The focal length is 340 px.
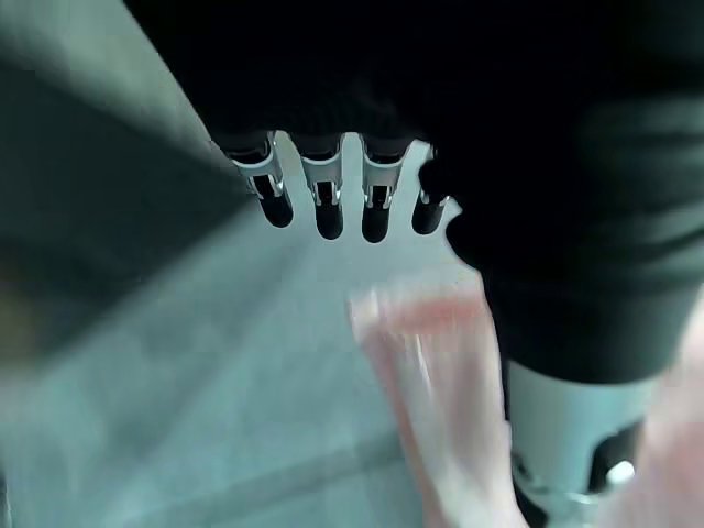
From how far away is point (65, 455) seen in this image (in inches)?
16.56

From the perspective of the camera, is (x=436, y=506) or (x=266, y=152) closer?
(x=266, y=152)

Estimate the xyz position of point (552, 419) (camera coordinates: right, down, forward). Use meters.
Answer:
(0.043, 0.030, 0.077)

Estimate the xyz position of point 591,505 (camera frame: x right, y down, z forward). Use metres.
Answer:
(0.059, 0.055, 0.086)

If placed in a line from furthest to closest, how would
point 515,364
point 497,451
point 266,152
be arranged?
point 497,451 → point 266,152 → point 515,364

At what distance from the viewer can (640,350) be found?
0.208 ft

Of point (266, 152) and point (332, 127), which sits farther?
point (266, 152)

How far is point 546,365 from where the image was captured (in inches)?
2.81

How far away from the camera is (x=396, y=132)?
7.8 cm

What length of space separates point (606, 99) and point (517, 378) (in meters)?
0.057

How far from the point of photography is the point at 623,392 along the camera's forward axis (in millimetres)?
68

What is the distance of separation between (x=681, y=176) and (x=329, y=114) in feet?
0.213

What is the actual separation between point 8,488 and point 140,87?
0.587 metres

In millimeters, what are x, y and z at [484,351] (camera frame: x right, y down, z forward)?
(94, 49, 254)

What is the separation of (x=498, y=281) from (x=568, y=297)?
0.040ft

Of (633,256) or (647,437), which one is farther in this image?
(647,437)

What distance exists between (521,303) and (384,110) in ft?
0.157

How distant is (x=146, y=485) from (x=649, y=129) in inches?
19.01

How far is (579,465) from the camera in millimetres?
80

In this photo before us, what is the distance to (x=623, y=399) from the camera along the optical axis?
0.069m

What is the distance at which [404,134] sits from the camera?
7.6 centimetres

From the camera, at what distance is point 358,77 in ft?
0.208

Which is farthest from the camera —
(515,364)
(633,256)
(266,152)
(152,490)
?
(152,490)
